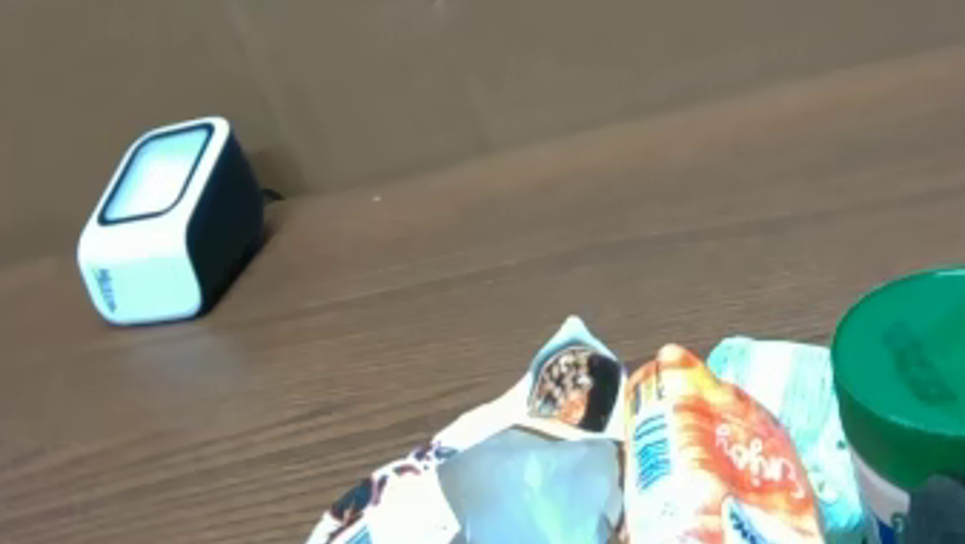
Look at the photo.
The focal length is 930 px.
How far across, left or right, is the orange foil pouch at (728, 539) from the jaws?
0.068 m right
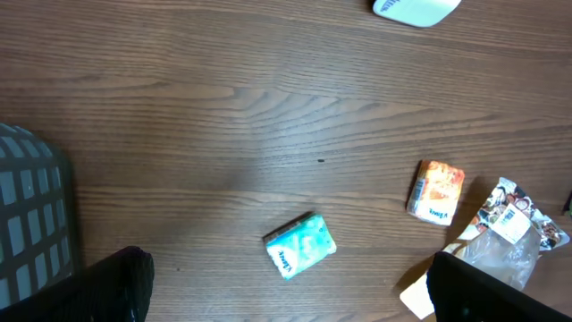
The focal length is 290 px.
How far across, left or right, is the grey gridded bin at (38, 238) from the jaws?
0.201 m left
